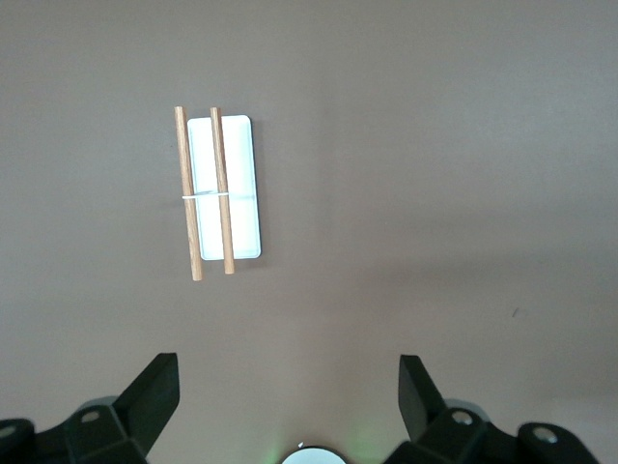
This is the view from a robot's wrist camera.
Is the gap between the camera and the spot at column 578, row 252 smaller than 340 mm? -> nope
I want to know how far the spot at column 255, row 289 is from the camera. A rough figure will do. Tell me briefly. -> Estimated at 671 mm.
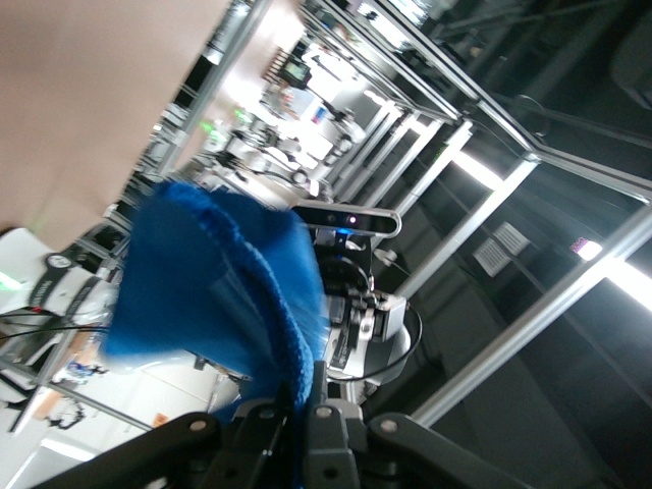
Is the gap between the camera and the spot at column 161, row 311 smaller than 120 mm? -> nope
I want to know how far the spot at column 245, row 419 is from the camera. A rough figure will do. Tell me briefly. -> Estimated at 119 mm.
